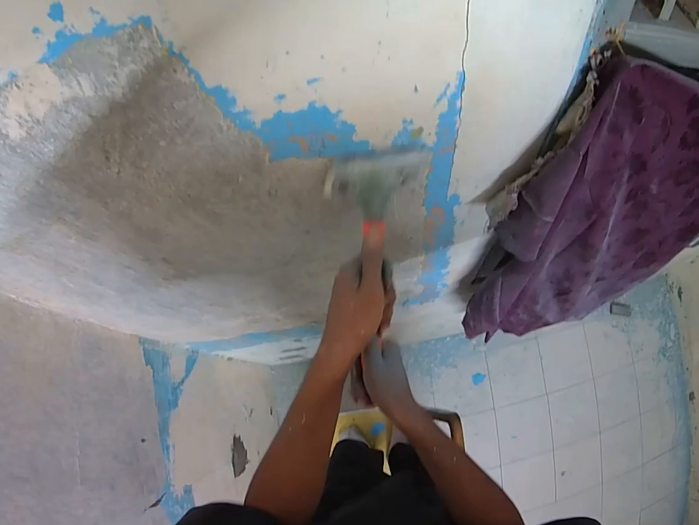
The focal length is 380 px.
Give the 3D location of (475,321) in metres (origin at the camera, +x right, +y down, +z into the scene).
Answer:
(0.287, 0.128, 0.821)

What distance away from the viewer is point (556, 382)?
1.712 meters

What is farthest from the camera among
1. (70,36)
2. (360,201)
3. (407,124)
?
(360,201)

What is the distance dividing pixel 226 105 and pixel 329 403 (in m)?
0.304

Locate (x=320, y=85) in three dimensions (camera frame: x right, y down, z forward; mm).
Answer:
(-18, -133, 264)

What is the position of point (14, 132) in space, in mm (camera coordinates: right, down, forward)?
(-262, -111, 204)

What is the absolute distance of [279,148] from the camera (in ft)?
1.079

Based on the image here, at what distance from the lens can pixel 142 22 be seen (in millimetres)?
172

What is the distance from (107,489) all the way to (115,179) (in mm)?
720

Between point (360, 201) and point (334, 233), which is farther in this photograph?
point (334, 233)

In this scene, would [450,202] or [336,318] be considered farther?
[450,202]

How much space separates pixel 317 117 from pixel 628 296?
2264mm

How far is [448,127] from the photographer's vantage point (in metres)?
0.337

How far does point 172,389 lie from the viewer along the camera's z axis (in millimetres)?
985

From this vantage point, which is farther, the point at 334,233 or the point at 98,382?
the point at 98,382

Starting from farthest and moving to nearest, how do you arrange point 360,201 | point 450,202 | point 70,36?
point 450,202
point 360,201
point 70,36

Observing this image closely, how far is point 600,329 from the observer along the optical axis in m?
1.753

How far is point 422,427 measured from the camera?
417mm

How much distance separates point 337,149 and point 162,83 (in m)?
0.171

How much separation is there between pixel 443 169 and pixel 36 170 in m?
0.417

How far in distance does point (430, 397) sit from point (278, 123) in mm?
1752

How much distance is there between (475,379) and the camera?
5.844 ft

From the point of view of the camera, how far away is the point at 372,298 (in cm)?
37.7
